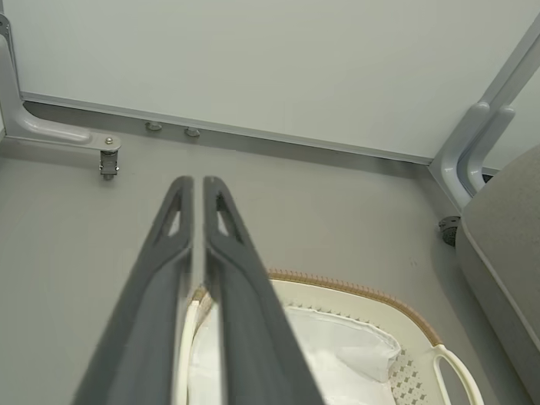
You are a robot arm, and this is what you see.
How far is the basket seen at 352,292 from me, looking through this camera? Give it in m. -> 0.507 m
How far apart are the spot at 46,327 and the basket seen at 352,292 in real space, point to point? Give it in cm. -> 40.6 cm
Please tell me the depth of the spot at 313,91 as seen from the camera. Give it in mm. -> 774 mm
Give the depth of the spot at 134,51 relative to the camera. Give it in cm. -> 64.9 cm
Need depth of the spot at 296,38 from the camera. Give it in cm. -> 69.0 cm
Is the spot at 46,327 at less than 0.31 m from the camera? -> nope
